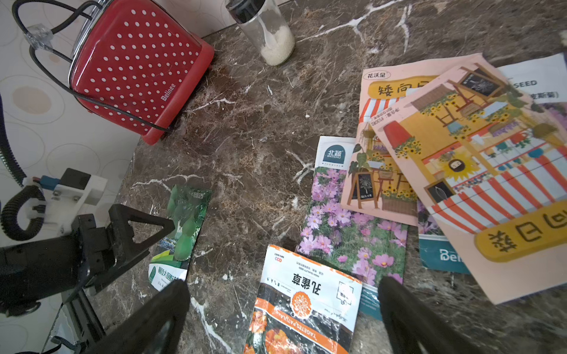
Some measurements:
(1) how far r the fingers from the purple-flower packet
Solution: 137 mm
